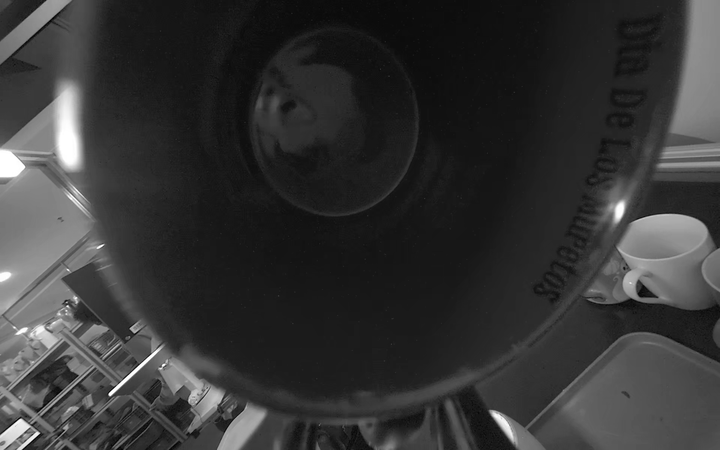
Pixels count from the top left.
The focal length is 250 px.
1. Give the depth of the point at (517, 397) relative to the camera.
39.5 cm
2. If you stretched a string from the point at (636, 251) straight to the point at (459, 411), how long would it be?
47.0 cm
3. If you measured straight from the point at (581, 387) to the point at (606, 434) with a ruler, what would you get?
5.3 cm
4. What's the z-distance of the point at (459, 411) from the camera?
6.0 cm
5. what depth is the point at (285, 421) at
6.1 cm
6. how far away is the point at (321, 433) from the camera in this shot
41.4 cm
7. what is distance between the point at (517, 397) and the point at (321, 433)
31.8 cm
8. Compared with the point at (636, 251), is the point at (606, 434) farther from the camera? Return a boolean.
False
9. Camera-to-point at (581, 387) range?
35.0 cm
